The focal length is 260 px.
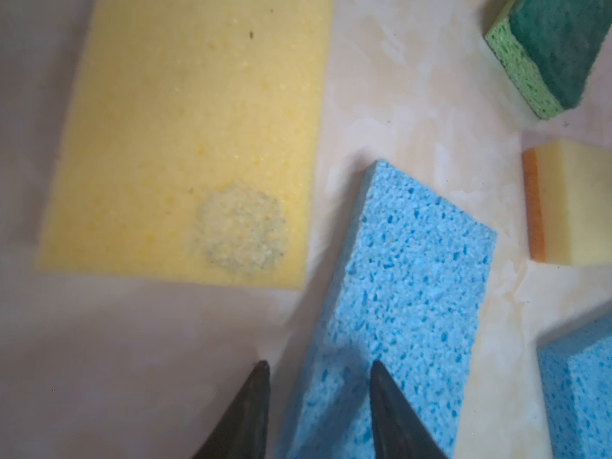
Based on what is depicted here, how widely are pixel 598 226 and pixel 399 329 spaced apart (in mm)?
148

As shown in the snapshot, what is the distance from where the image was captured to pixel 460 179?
141 mm

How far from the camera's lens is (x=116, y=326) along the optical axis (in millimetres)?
87

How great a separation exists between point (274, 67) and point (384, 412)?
0.357ft

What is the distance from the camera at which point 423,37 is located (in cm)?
14.0

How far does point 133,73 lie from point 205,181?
0.034 metres

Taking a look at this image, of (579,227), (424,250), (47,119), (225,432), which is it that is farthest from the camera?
(579,227)

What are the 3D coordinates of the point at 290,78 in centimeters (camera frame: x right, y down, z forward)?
(-0.5, -4.9, 8.9)

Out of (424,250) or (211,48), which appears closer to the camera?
(211,48)

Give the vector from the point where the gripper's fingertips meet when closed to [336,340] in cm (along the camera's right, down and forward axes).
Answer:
(0.8, -1.1, 0.4)

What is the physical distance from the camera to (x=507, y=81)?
0.527ft

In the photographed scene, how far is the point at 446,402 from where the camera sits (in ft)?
0.368

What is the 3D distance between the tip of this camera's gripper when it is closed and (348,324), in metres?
0.021

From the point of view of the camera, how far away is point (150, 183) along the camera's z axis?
0.243ft

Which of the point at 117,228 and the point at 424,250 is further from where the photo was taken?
the point at 424,250

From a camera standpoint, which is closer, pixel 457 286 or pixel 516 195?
pixel 457 286

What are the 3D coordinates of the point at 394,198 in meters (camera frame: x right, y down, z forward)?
(0.039, -0.013, 0.111)

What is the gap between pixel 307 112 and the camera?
0.297ft

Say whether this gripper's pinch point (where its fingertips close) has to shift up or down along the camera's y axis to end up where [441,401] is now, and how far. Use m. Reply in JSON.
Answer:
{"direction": "down", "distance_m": 0.021}

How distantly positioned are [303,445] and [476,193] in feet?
0.476

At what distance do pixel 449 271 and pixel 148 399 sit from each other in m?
0.128

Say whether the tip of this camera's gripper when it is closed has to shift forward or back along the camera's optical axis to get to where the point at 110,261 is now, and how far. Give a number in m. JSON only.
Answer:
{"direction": "back", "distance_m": 0.023}

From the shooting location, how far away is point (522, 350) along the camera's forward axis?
14.6 centimetres

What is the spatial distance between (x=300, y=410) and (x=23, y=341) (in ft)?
0.286

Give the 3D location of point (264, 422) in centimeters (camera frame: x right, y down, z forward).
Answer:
(-1.3, 5.9, 8.5)

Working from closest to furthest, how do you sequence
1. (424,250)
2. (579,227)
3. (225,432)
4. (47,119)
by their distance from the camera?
(225,432) → (47,119) → (424,250) → (579,227)

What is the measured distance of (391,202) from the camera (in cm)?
11.1
